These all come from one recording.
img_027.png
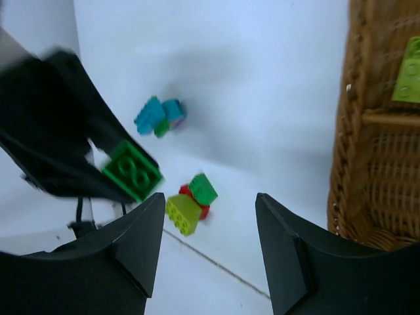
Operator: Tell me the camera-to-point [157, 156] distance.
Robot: approximately 541 millimetres
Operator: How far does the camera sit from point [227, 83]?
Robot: approximately 365 millimetres
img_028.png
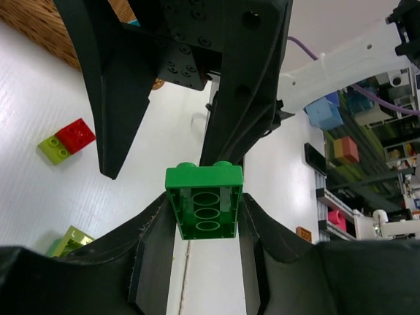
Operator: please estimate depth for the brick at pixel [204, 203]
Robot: approximately 133 millimetres
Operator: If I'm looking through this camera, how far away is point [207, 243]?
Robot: approximately 502 millimetres
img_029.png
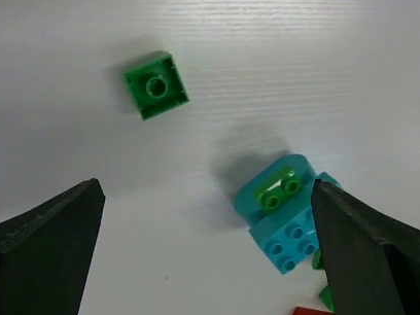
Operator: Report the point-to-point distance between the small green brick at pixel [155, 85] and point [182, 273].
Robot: approximately 154 millimetres
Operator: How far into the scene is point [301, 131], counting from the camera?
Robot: approximately 302 millimetres
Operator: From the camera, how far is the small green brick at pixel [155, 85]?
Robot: approximately 248 millimetres
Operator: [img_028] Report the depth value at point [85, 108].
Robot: approximately 405 millimetres
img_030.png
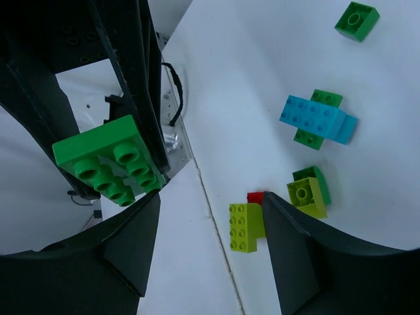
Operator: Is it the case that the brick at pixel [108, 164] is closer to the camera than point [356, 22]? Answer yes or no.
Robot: yes
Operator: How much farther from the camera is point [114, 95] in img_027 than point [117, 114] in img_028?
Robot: 462 millimetres
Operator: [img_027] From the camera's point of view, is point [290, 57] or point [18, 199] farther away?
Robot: point [18, 199]
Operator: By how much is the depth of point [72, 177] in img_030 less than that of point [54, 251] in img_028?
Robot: 182 millimetres
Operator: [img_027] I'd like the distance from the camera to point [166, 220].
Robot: approximately 562 millimetres
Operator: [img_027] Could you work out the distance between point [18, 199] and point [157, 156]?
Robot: approximately 568 millimetres
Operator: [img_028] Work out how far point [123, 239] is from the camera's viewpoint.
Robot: approximately 85 millimetres
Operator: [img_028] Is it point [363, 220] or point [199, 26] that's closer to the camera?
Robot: point [199, 26]
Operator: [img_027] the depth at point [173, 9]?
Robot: approximately 418 millimetres
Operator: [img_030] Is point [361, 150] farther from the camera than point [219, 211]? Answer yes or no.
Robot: no
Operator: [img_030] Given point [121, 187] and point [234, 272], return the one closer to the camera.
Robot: point [121, 187]
